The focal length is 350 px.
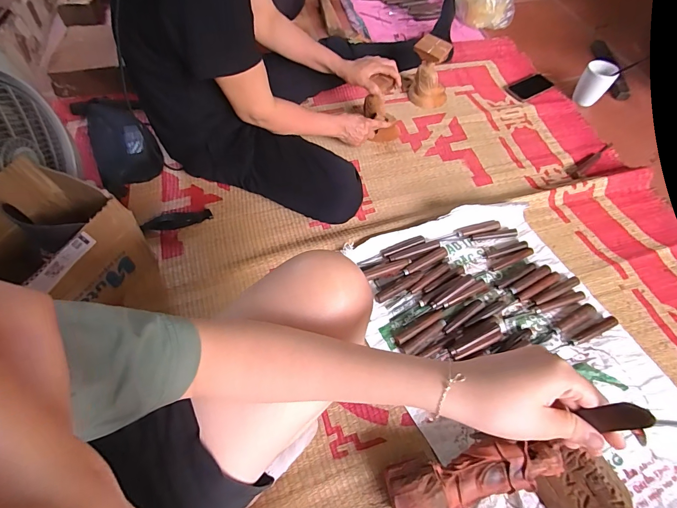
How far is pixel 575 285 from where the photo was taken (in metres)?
0.737

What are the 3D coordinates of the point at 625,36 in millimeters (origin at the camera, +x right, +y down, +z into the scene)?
(1005, -763, 1235)

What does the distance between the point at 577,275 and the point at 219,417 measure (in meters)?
0.768

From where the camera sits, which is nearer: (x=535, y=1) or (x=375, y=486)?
(x=375, y=486)

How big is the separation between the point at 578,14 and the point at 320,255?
5.306 ft

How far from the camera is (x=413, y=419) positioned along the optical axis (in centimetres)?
61.9

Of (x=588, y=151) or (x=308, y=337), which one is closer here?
(x=308, y=337)

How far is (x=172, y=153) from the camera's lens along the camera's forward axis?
0.805m

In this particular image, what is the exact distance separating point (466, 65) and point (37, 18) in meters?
1.420

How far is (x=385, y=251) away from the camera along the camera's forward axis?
31.15 inches

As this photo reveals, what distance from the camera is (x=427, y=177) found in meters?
0.922

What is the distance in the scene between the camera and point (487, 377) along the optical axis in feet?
0.851

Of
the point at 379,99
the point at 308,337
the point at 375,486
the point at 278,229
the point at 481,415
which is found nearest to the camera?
the point at 481,415

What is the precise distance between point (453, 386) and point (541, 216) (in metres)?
0.752

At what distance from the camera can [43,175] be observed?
62.6cm

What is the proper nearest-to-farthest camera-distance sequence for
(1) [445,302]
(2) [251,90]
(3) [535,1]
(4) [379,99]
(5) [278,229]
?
(2) [251,90] < (1) [445,302] < (5) [278,229] < (4) [379,99] < (3) [535,1]

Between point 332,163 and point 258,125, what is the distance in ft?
0.583

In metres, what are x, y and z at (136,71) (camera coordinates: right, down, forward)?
(-0.383, -0.345, 0.667)

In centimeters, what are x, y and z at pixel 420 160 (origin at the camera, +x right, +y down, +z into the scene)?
(22.2, -25.3, 95.4)

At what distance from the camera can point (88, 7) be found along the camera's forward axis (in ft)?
3.808

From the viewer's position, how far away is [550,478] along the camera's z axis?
1.808 ft

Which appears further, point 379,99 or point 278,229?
point 379,99

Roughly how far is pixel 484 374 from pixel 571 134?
1039mm
